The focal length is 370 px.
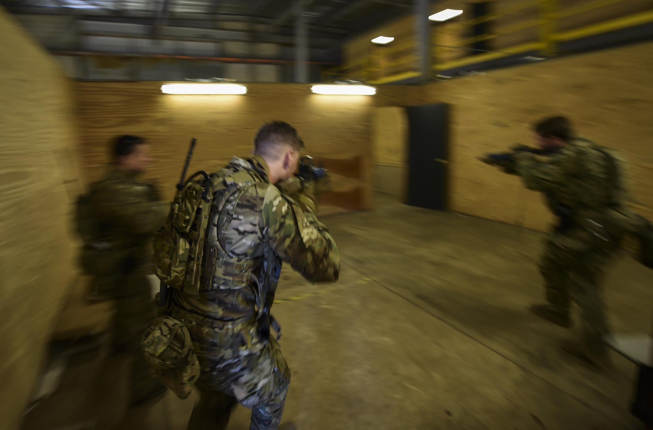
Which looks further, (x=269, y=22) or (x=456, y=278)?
(x=269, y=22)

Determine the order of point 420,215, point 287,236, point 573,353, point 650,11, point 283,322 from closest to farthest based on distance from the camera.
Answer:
point 287,236
point 573,353
point 283,322
point 650,11
point 420,215

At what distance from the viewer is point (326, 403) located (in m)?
2.18

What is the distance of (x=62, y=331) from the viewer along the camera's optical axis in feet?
9.49

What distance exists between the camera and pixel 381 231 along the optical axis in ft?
19.1

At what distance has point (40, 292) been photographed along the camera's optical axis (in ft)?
8.21

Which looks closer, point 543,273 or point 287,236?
point 287,236

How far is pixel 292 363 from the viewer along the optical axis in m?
2.57

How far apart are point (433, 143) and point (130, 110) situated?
5099 mm

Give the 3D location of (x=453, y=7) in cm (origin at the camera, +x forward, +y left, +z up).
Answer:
(899, -313, 510)

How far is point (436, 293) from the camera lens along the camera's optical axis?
11.8 ft

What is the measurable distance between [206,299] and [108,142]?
4.60 m

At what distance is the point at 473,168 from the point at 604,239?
4.26 metres

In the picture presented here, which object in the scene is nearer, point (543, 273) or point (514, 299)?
point (543, 273)

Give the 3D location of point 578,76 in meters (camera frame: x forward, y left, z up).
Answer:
(4.74, -3.27, 1.80)

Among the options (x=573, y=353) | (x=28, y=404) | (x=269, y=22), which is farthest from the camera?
(x=269, y=22)

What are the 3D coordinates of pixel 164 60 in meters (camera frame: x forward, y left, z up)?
(11.42, 5.06, 4.83)

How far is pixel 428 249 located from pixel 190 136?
12.5 ft

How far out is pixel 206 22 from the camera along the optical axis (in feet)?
36.9

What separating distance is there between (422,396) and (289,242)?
1545 mm

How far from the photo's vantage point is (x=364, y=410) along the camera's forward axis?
6.94 ft

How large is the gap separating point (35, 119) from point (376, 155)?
842cm

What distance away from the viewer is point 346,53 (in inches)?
532
